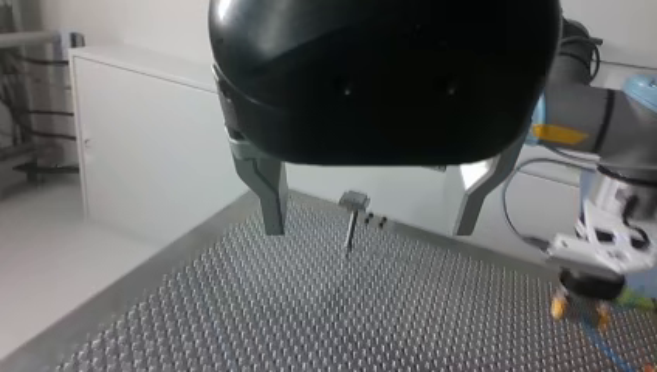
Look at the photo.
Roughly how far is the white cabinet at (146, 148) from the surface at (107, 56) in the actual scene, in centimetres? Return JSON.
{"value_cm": 33.4}

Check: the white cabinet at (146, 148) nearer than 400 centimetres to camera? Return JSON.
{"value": true}

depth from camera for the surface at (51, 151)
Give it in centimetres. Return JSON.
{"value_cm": 222.7}

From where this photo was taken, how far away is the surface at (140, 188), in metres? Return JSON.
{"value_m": 1.780}

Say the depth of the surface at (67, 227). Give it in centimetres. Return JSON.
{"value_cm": 198.4}

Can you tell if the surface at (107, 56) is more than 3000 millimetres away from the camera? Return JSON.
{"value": false}

